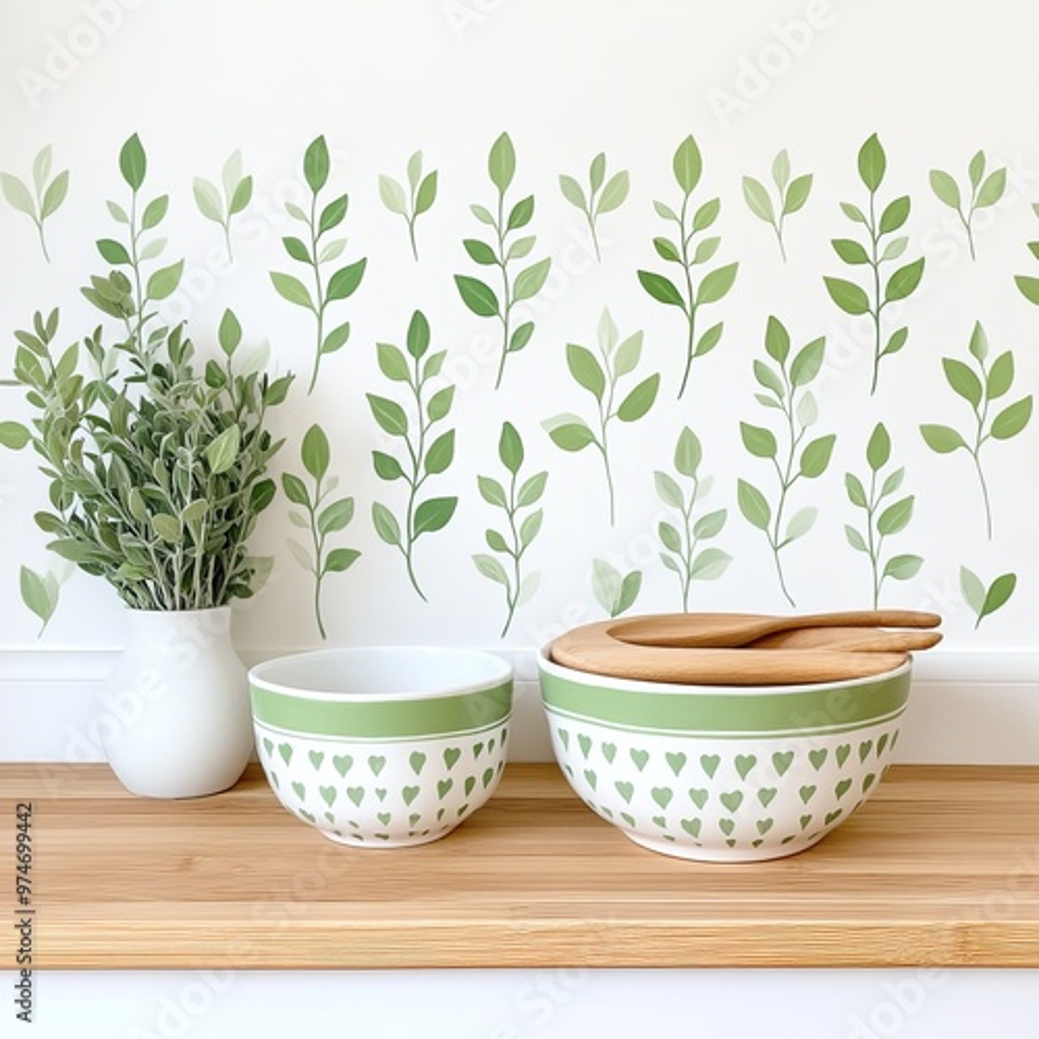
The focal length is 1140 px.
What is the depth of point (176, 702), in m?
0.899
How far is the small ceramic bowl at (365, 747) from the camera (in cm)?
77.2
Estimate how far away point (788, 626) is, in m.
0.869
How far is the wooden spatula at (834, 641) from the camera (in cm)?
83.4
